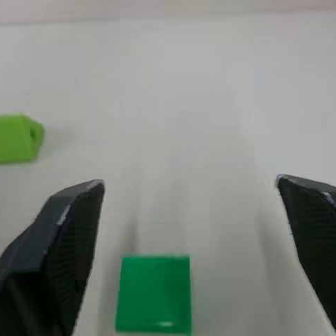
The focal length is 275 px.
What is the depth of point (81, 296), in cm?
8.1
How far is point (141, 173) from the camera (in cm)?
16.7
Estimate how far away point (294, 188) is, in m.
0.088
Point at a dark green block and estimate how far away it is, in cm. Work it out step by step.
Location: (154, 292)
Endpoints: (118, 295), (190, 295)
Size in pixels = 190 - 118 = 72 px
Physical size ≈ 2.9 cm
Depth = focal length · physical size / size in pixels = 275 · 2.9 / 72 = 11.1 cm
